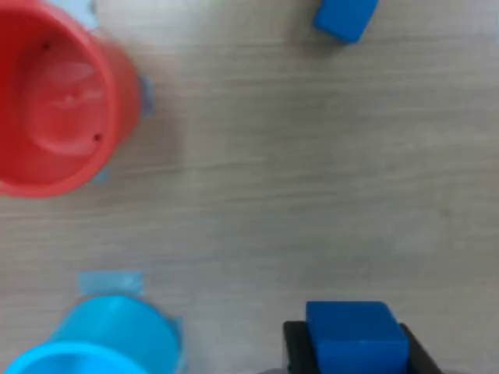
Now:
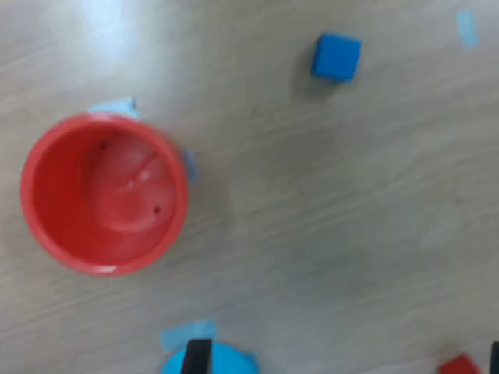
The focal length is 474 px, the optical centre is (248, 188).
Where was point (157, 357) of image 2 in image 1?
[67, 297]
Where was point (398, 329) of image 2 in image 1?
hidden
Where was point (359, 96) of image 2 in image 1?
[363, 66]
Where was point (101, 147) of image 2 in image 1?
[46, 47]
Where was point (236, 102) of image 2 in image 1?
[218, 35]
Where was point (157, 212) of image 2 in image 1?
[96, 139]
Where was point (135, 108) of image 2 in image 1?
[94, 11]
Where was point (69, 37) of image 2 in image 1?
out of view
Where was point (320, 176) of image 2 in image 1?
[293, 147]
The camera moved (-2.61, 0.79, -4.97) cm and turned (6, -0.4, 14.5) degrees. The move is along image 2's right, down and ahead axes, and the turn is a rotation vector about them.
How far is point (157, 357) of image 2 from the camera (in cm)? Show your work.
Match in image 1: (67, 297)
Lens distortion: small
Corrected for the turn = (67, 297) rotated by (-6, 0.4, -14.5) degrees = (105, 393)
Parallax in x = 105 − 157 = -52 px
Pixels from centre = 105 − 248 = -143 px
Depth = (focal length × move right − pixels from centre × move ahead) ÷ parallax = (474 × (-2.61) − (-143) × (-4.97)) ÷ (-52) = (-1237.14 − 710.71) ÷ (-52) = -1947.85 ÷ (-52) = 37.5 cm
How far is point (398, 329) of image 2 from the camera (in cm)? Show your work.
Match in image 1: hidden, so can't triangulate
Depth by eye ≈ 37.8 cm
